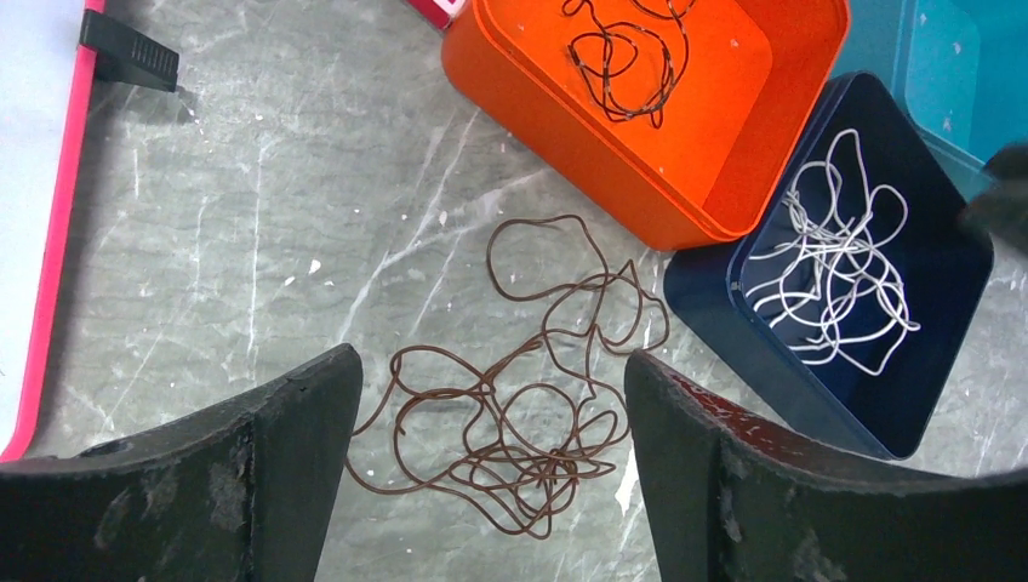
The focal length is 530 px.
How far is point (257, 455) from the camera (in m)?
0.088
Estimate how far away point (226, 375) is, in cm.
22.8
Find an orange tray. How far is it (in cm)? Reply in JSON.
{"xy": [637, 158], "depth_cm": 24.8}
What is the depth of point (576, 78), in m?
0.301
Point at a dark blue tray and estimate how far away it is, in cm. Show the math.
Pixel: (932, 261)
Opposite edges: (759, 393), (949, 180)
Span in the image = √((949 − 759)² + (393 − 180)²) = 285 px
Actual span ≈ 19.1 cm
Depth = focal length × actual span ÷ span in the image = 530 × 19.1 ÷ 285 = 35.5 cm
